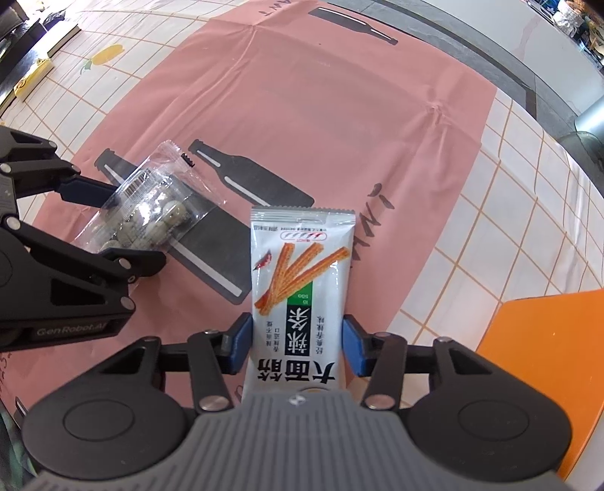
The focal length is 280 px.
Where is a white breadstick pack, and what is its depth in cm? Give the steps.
Pixel: (301, 247)
Endpoints: (252, 301), (343, 305)
Apparent size = √((343 - 252)² + (305 - 301)²) = 91 px
Actual size ≈ 4.1 cm
Distance from the camera = focal length × actual size / apparent size = 280 × 4.1 / 91 = 12.6 cm
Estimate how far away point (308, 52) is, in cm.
19.3
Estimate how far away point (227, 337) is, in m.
0.096
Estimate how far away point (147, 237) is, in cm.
14.9
